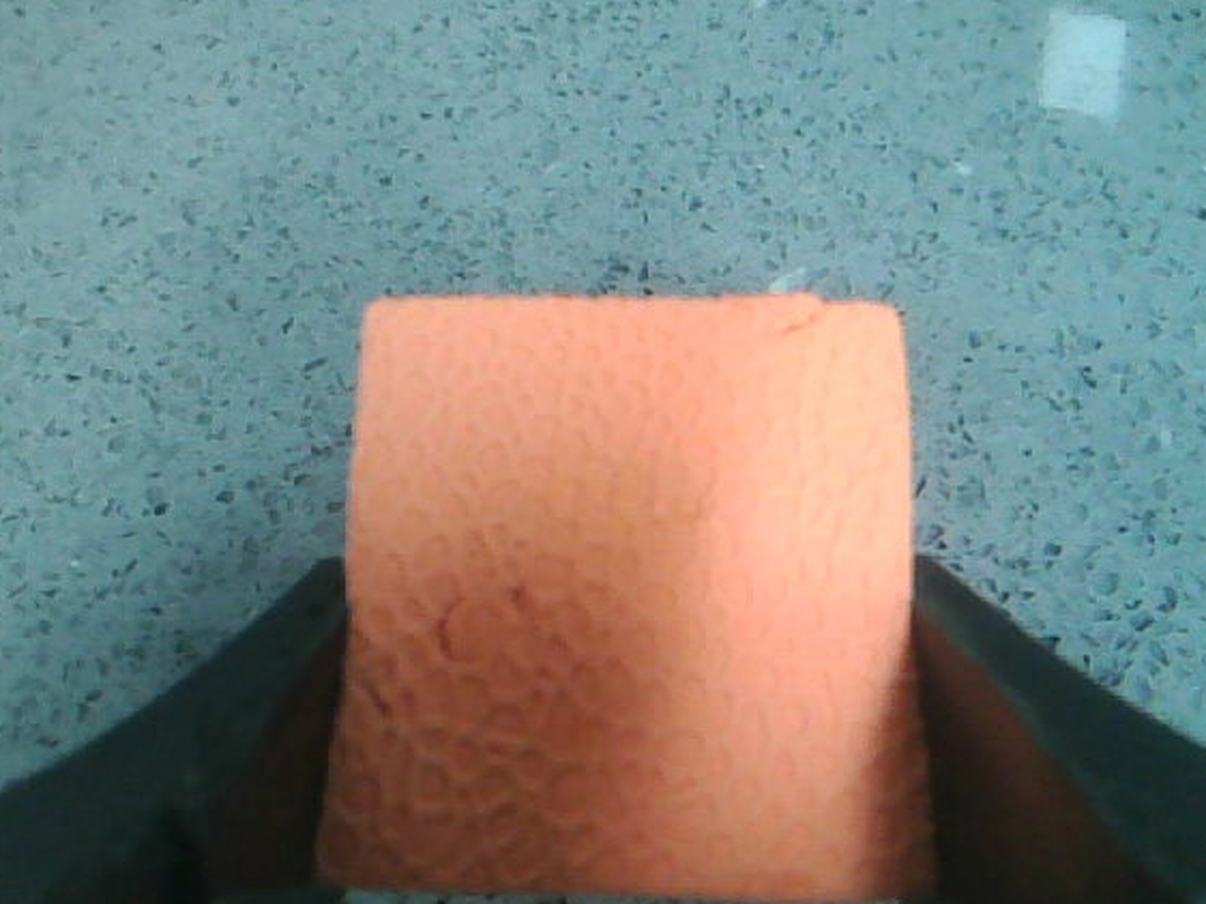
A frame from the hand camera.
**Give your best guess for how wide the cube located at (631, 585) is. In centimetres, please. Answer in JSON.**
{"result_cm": 5.5}

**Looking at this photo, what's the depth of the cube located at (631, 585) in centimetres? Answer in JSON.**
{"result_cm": 10.3}

